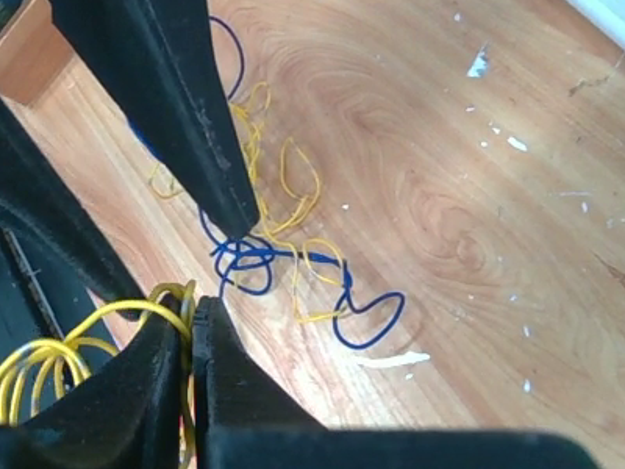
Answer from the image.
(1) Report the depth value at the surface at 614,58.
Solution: 29.2 centimetres
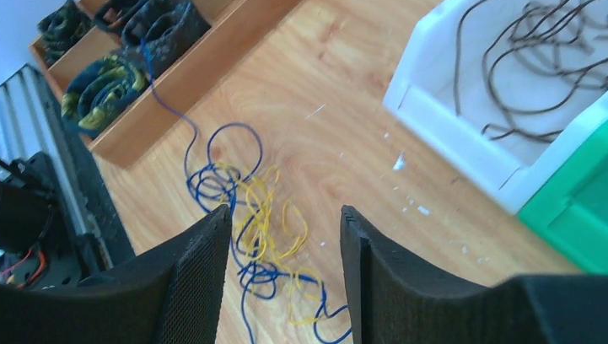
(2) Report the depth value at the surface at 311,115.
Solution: 33.3 centimetres
